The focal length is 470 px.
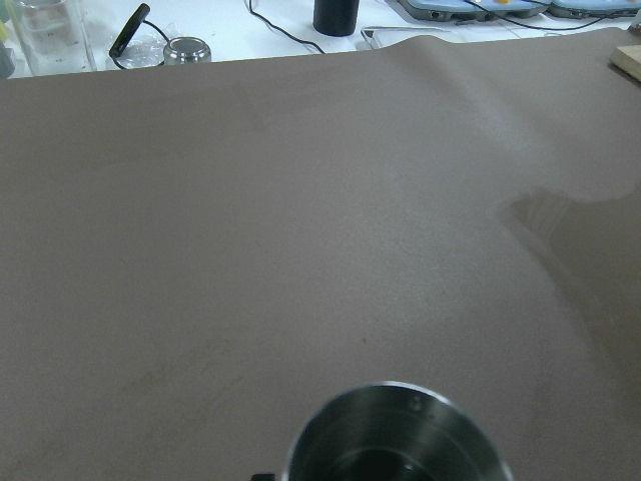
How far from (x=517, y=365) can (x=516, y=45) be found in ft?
1.406

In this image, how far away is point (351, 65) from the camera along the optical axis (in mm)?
462

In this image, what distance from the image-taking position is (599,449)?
220 millimetres

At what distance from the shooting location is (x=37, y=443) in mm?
198

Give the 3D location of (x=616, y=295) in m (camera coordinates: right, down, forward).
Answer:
(0.183, 0.032, 0.288)

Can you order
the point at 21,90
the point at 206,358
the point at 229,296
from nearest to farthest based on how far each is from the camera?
the point at 206,358
the point at 229,296
the point at 21,90

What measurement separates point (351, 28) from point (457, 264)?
0.587 metres

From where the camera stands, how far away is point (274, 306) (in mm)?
258

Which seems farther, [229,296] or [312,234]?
[312,234]

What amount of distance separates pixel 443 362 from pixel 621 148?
0.965 ft

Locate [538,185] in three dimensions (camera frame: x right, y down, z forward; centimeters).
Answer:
(16.6, -4.4, 35.7)

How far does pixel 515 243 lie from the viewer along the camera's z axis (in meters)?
0.311

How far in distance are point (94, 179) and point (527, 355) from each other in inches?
11.44

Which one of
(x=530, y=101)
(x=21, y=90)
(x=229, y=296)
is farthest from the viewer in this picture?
(x=530, y=101)

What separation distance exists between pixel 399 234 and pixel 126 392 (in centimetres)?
18.3

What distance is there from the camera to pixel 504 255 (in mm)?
302

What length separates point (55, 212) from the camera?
0.290 metres

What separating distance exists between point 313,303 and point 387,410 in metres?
0.152

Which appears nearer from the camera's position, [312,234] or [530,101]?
[312,234]

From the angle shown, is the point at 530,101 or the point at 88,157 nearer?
the point at 88,157

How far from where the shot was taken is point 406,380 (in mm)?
235

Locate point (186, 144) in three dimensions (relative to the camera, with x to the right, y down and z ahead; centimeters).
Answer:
(-10.1, -7.4, 35.0)

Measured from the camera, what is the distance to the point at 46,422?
204 mm
